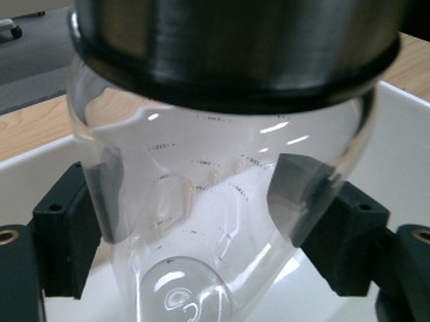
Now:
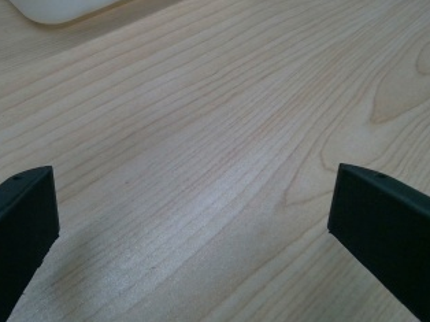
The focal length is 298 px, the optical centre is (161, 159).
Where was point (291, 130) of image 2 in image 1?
out of view
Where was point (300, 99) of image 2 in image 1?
out of view
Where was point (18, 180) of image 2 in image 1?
on the gripper
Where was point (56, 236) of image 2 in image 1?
on the gripper
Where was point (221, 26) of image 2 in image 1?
out of view
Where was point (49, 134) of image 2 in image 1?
out of view
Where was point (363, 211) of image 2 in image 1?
on the gripper
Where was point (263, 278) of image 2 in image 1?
out of view
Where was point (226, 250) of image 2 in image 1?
out of view
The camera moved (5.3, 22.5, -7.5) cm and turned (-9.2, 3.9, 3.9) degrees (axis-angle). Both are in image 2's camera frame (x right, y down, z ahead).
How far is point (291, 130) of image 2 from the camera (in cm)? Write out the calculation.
Same point in image 1: out of view, so can't triangulate
Depth ≈ 14.5 cm
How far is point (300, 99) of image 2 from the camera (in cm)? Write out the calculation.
Same point in image 1: out of view, so can't triangulate
Depth ≈ 15.7 cm
